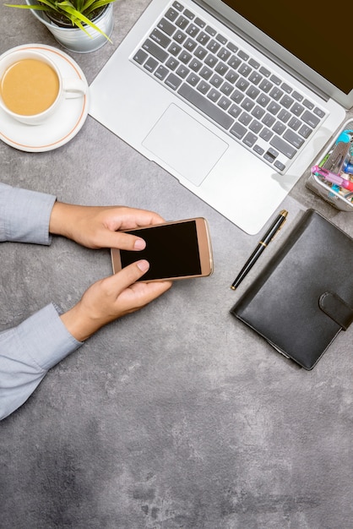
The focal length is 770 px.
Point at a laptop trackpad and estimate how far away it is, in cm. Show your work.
Pixel: (185, 144)
Endpoints: (155, 123), (214, 166)
Span in pixels = √((214 − 155)² + (166 − 123)²) = 73 px
True span ≈ 10.6 cm
Depth = focal length × true span ÷ span in pixels = 770 × 10.6 ÷ 73 = 111.8 cm
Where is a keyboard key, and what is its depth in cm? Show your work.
Pixel: (206, 106)
Endpoints: (180, 87), (230, 125)
Span in pixels = √((230 − 180)² + (125 − 87)²) = 63 px
True span ≈ 9.2 cm
Depth = focal length × true span ÷ span in pixels = 770 × 9.2 ÷ 63 = 112.4 cm
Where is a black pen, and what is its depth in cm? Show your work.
Pixel: (260, 248)
Endpoints: (231, 288), (286, 211)
Span in pixels = √((286 − 231)² + (288 − 211)²) = 95 px
True span ≈ 13.9 cm
Depth = focal length × true span ÷ span in pixels = 770 × 13.9 ÷ 95 = 112.7 cm
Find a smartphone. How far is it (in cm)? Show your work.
Pixel: (171, 250)
Endpoints: (111, 259), (210, 245)
Span in pixels = √((210 − 111)² + (259 − 245)²) = 100 px
True span ≈ 13.8 cm
Depth = focal length × true span ÷ span in pixels = 770 × 13.8 ÷ 100 = 106.3 cm
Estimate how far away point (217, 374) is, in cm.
114.5
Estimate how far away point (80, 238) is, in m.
1.122
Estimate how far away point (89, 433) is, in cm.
114.9
